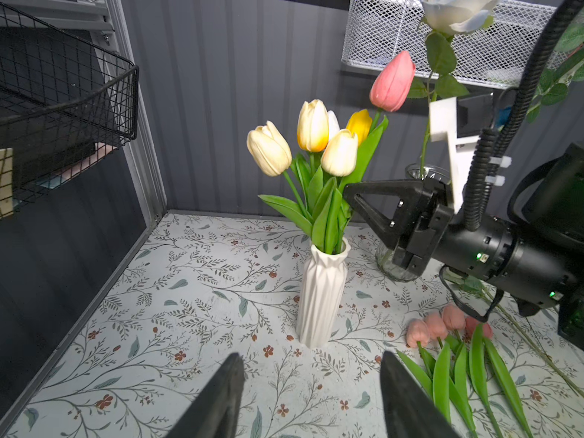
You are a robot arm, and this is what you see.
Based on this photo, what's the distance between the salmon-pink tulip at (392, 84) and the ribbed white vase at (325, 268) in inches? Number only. 7.8
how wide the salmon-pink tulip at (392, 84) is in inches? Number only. 1.2
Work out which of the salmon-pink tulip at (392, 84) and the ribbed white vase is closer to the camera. salmon-pink tulip
